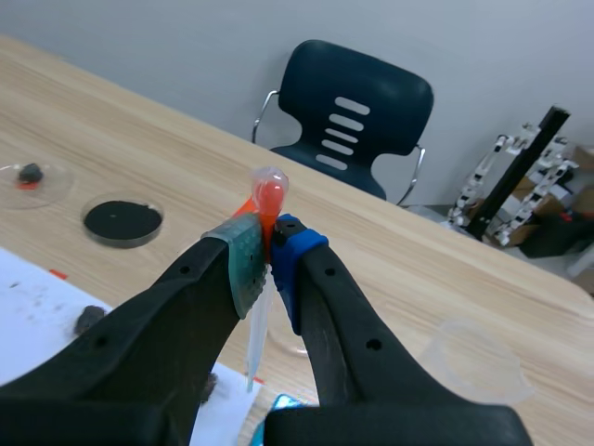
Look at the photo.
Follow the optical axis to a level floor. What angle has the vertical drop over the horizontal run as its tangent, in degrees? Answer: 39
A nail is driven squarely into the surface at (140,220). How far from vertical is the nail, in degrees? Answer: 4
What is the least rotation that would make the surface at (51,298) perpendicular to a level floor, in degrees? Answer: 90
